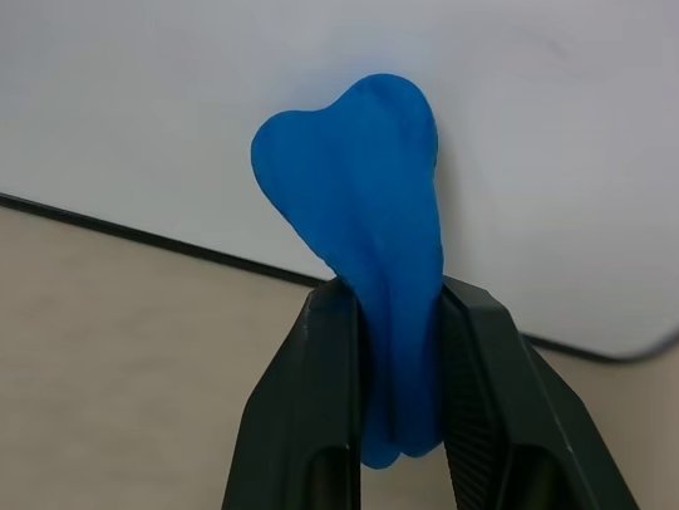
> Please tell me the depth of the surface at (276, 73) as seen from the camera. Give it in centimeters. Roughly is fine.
10 centimetres.
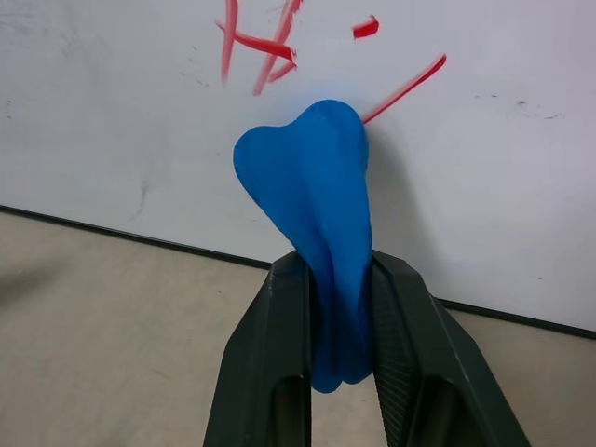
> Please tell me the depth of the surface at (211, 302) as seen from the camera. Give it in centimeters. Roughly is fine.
15 centimetres.
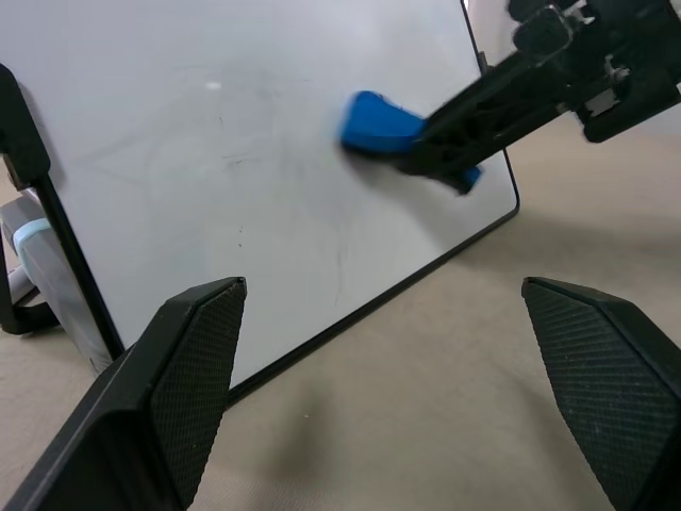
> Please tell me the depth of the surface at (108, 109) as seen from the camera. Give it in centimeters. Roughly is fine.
13 centimetres.
